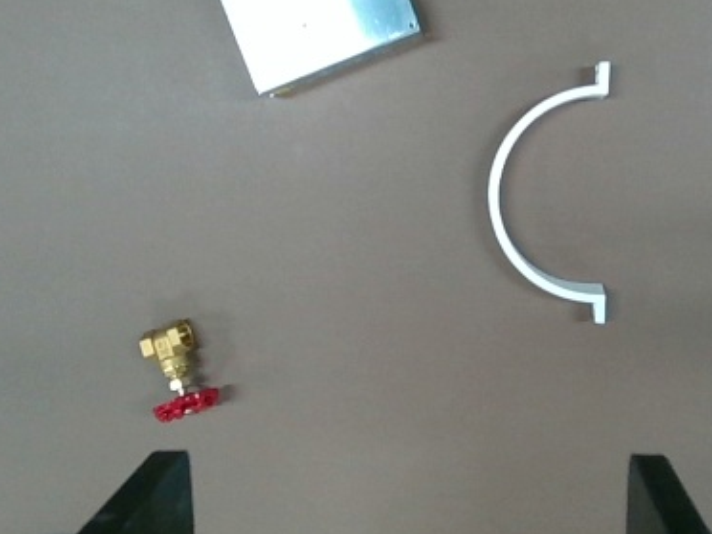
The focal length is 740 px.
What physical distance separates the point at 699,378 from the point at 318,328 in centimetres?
31.3

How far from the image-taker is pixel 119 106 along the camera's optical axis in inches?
24.18

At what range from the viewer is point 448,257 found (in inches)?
23.34

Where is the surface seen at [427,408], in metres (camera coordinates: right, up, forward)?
(0.060, -0.116, 0.618)

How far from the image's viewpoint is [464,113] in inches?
22.47

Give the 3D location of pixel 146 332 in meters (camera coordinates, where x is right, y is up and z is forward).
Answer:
(-0.171, -0.053, 0.645)

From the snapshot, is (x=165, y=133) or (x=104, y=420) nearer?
(x=165, y=133)

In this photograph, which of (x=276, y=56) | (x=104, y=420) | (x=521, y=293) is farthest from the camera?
(x=104, y=420)

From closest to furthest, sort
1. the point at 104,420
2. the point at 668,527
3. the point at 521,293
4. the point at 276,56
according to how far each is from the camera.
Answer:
the point at 668,527, the point at 276,56, the point at 521,293, the point at 104,420

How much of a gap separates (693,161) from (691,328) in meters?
0.134

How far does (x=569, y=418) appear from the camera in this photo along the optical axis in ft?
1.969

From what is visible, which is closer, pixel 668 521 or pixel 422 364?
pixel 668 521

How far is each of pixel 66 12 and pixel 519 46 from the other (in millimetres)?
360

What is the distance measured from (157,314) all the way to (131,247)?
59 mm

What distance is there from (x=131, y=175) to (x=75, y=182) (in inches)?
1.84

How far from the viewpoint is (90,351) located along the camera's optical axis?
0.656 m

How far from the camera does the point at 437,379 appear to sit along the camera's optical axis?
612 mm

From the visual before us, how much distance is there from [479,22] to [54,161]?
360mm

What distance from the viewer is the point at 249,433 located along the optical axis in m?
0.647

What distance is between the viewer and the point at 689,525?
0.118 m

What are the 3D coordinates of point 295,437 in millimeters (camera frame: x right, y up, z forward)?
(-48, -141, 642)

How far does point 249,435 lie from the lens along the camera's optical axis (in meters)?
0.648

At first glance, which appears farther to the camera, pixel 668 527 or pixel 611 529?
pixel 611 529
